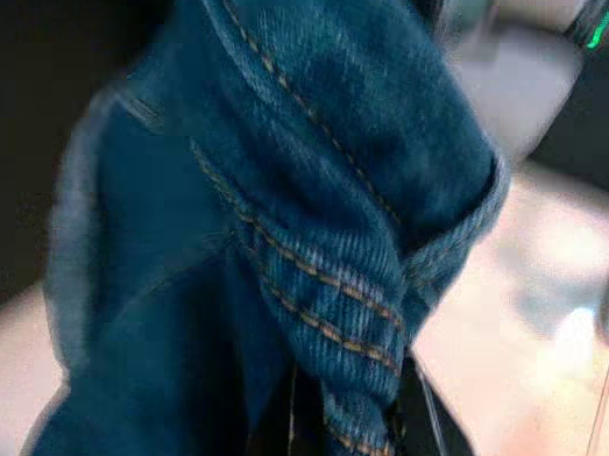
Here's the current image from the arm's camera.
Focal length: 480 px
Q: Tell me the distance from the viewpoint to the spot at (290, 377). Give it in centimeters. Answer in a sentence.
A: The spot at (290, 377) sits about 7.6 cm away.
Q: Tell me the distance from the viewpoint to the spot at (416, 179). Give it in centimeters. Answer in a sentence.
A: The spot at (416, 179) sits about 8.7 cm away.
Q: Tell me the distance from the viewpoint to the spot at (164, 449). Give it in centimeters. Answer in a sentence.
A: The spot at (164, 449) sits about 10.3 cm away.
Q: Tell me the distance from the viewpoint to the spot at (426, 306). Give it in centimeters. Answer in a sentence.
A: The spot at (426, 306) sits about 9.9 cm away.
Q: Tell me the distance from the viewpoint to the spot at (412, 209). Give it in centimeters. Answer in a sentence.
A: The spot at (412, 209) sits about 8.8 cm away.
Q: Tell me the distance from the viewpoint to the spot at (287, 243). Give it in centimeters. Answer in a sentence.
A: The spot at (287, 243) sits about 7.5 cm away.
